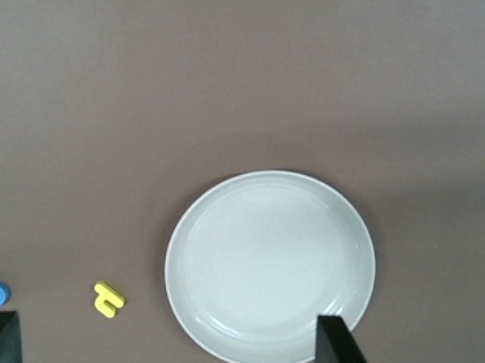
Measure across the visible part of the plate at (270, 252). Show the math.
True span ≈ 19.7 cm
Edges: (187, 331), (350, 205)
Apparent span = √((350 - 187)² + (331 - 205)²) = 206 px
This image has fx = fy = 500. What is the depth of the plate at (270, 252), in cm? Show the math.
Distance from the camera = focal length × true span / apparent span = 500 × 19.7 / 206 = 47.8 cm
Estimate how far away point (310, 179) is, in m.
0.460
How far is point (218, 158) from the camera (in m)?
0.478
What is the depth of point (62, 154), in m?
0.477
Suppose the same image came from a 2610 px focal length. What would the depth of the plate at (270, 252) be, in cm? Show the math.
Distance from the camera = focal length × true span / apparent span = 2610 × 19.7 / 206 = 249.6 cm
